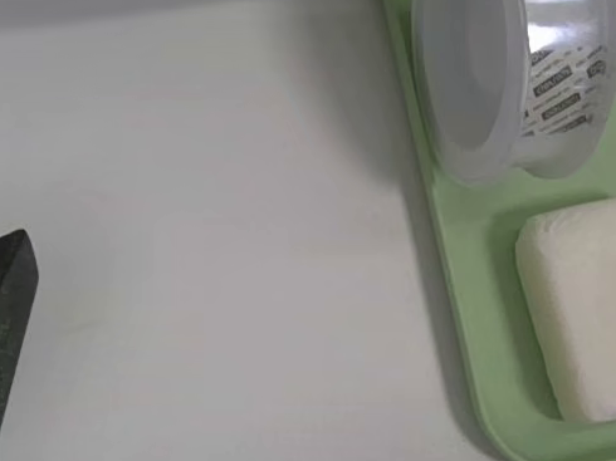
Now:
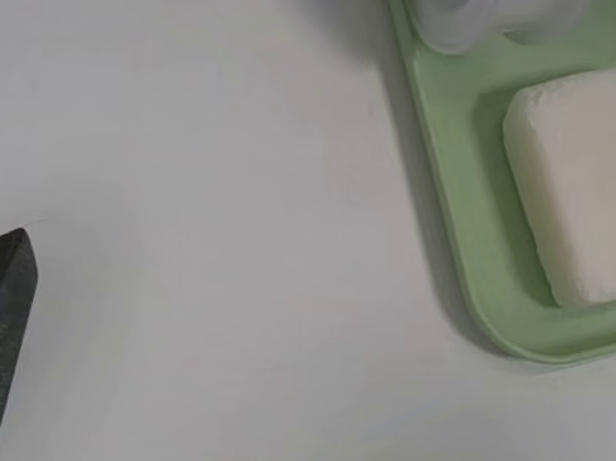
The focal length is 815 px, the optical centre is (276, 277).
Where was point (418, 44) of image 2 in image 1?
[437, 170]
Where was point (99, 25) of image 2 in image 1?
[142, 144]
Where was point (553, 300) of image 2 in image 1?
[559, 414]
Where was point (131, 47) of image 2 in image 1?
[170, 164]
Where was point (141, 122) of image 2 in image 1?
[177, 235]
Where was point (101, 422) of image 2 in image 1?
out of view
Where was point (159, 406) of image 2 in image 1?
out of view
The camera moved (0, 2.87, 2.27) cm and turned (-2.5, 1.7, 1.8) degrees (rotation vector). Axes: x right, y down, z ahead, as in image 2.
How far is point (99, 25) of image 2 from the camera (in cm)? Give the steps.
Same point in image 1: (142, 144)
Lens distortion: small
Corrected for the turn = (142, 144) rotated by (2.5, -1.7, -1.8) degrees = (111, 111)
Disparity in y = 111 - 25 = 86 px
Pixels from centre = 111 - 277 = -166 px
Depth = (focal length * move down - pixels from centre * move ahead) / disparity = (815 * 2.87 - (-166) * 2.27) / 86 = (2339.05 - (-376.82)) / 86 = 2715.87 / 86 = 31.6 cm
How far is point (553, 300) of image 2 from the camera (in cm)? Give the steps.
Same point in image 1: (559, 414)
Lens distortion: small
Corrected for the turn = (559, 414) rotated by (2.5, -1.7, -1.8) degrees = (534, 368)
Disparity in y = 368 - 300 = 68 px
Pixels from centre = 368 - 277 = 91 px
Depth = (focal length * move down - pixels from centre * move ahead) / disparity = (815 * 2.87 - 91 * 2.27) / 68 = (2339.05 - 206.57) / 68 = 2132.48 / 68 = 31.4 cm
